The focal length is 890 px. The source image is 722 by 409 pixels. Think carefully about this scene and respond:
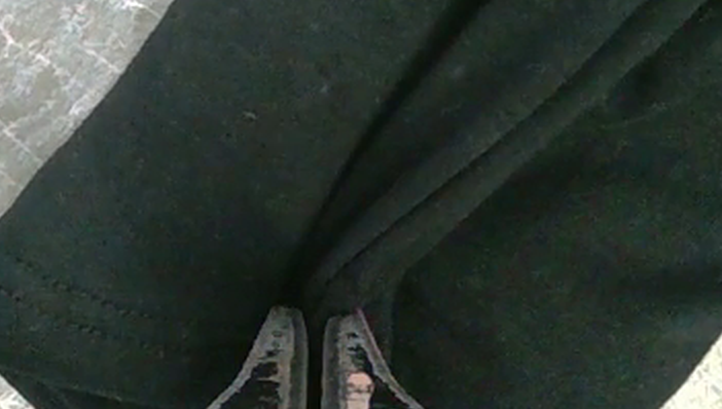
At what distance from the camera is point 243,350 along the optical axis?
6.13 inches

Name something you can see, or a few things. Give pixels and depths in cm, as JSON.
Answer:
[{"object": "fabric", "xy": [515, 72], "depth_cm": 15.6}]

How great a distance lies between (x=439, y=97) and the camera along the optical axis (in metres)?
0.157

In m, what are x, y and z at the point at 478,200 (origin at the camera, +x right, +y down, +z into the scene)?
(0.021, -0.001, 0.158)

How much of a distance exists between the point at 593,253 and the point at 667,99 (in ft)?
0.099

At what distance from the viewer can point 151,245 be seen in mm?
152

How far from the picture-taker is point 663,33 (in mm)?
157

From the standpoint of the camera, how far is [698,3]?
0.514 ft

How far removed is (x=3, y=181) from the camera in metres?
0.155

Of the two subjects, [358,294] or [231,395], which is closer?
[231,395]

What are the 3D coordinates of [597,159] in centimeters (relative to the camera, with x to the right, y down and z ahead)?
(4.2, -0.8, 16.0)

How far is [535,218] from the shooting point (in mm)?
160

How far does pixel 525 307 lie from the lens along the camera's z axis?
0.527ft

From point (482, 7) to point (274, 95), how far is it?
4.0cm

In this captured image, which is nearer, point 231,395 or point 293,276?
point 231,395

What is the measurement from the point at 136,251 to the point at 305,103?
3.9 centimetres

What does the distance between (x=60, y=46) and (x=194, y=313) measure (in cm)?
5.2
